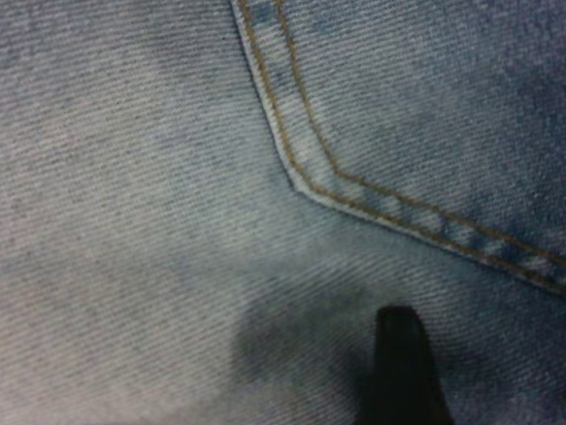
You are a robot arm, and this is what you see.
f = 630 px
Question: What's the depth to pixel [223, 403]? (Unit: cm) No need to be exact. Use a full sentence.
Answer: The camera is separated from pixel [223, 403] by 12 centimeters.

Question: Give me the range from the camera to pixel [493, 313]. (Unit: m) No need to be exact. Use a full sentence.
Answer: The range from the camera to pixel [493, 313] is 0.12 meters.

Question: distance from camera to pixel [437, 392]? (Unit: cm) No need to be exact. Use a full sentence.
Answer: Measured from the camera, pixel [437, 392] is 9 centimeters away.

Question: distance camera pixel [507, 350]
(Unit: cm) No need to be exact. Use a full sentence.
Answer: The estimated depth of pixel [507, 350] from the camera is 12 centimeters.

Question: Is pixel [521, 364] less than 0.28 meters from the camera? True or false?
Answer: true

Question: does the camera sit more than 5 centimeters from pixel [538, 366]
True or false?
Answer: true

